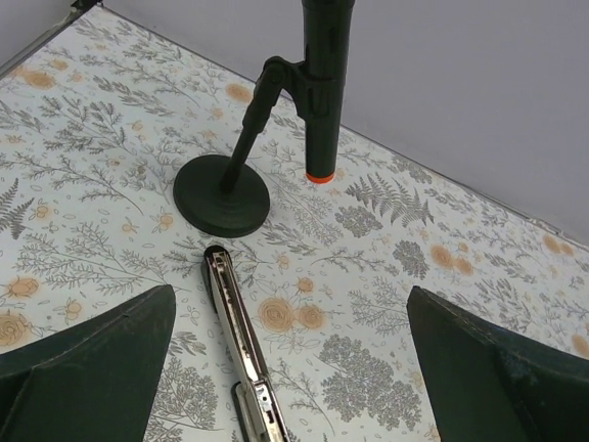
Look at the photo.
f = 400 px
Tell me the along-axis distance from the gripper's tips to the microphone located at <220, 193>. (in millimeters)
261
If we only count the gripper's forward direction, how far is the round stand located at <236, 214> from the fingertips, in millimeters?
242
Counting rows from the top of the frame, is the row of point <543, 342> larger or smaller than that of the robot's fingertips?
larger
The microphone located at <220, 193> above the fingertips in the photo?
yes
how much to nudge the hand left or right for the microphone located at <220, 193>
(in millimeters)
left by 87
